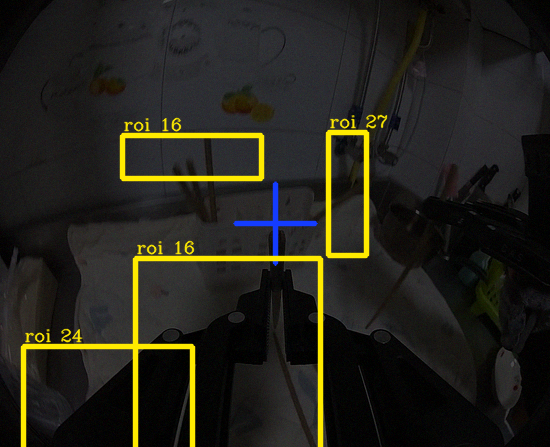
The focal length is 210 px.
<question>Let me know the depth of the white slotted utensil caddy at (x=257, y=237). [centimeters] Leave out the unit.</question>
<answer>29.1</answer>
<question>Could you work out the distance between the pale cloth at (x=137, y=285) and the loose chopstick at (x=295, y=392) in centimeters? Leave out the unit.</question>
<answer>29.7</answer>
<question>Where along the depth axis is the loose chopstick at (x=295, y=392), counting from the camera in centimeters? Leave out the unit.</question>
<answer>21.1</answer>
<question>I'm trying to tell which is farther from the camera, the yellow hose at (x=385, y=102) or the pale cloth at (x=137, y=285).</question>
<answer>yellow hose</answer>
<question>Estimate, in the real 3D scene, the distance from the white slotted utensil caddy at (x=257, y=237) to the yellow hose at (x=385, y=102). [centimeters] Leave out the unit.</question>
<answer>41.7</answer>
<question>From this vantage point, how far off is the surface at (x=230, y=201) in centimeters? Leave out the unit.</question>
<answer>31.1</answer>
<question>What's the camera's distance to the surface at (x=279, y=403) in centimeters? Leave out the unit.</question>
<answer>19.7</answer>
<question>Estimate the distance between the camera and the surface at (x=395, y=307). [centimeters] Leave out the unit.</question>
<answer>34.4</answer>
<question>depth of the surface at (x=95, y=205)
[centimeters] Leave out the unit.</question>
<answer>27.8</answer>
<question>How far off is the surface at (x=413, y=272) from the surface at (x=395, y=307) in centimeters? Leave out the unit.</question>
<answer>14.2</answer>
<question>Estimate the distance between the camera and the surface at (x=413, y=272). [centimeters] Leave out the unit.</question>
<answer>43.3</answer>
